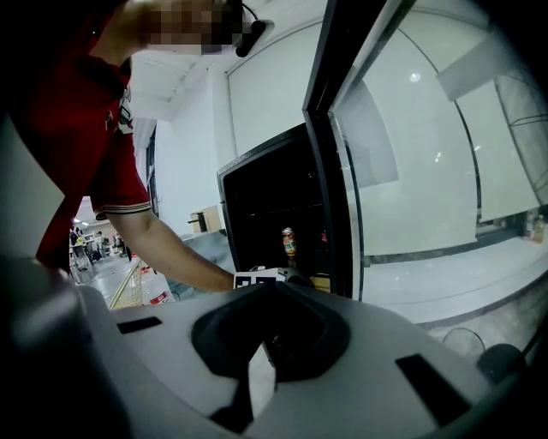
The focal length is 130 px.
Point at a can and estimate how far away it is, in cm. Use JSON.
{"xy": [289, 246], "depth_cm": 55.8}
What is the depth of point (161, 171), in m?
1.92
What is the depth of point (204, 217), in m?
1.14
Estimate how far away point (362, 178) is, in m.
0.13
